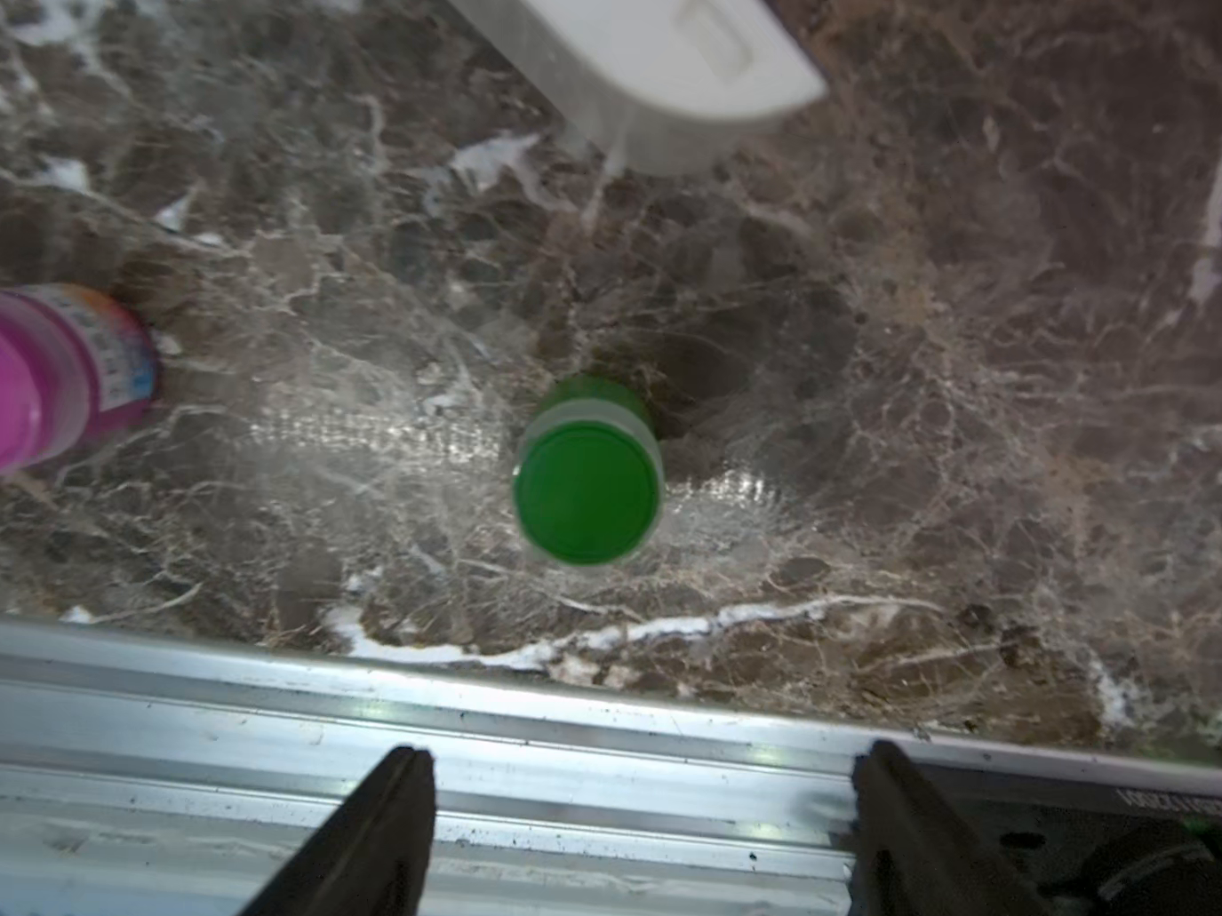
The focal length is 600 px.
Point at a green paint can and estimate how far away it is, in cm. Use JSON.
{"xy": [589, 463], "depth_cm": 12.4}
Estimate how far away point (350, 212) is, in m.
0.139
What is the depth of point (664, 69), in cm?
6.6
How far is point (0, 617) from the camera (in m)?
0.167
